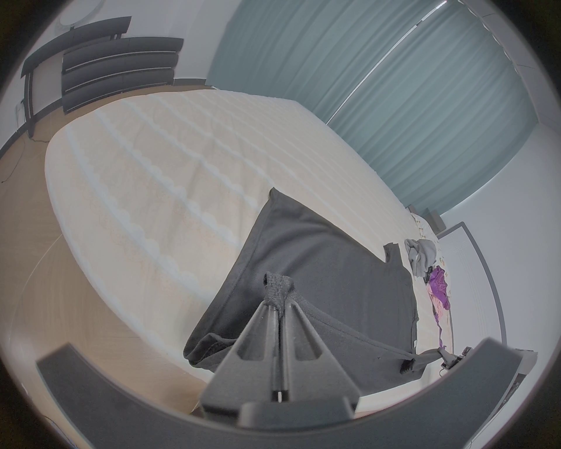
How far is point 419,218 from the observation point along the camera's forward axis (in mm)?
1156

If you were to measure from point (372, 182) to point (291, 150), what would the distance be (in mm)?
655

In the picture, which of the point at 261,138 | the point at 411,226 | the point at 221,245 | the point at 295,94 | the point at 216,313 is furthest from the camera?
the point at 295,94

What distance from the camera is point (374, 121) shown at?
111.0 centimetres

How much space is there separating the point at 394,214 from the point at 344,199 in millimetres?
569

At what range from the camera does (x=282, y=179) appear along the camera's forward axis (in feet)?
1.077

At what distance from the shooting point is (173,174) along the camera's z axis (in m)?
0.195

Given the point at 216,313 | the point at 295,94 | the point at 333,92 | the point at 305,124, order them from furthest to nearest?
the point at 295,94 → the point at 333,92 → the point at 305,124 → the point at 216,313

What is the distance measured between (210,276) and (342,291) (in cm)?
22.3

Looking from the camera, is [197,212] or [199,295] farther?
[197,212]

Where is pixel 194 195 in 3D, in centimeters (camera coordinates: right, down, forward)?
(-12.4, -4.1, 19.9)

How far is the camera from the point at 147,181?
166 mm

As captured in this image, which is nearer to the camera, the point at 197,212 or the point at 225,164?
the point at 197,212

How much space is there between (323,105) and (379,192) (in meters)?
1.061

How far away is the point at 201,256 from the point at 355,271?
0.974 feet

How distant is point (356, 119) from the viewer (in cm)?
116.8

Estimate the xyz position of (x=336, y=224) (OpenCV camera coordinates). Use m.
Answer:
(0.136, -0.001, 0.353)

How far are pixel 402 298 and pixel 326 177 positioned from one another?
45.2cm

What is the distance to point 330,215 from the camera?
356 millimetres

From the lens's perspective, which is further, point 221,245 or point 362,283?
point 362,283

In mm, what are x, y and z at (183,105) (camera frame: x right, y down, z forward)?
(-254, -312, 289)

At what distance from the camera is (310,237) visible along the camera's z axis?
0.895ft

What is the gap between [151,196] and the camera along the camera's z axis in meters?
0.161
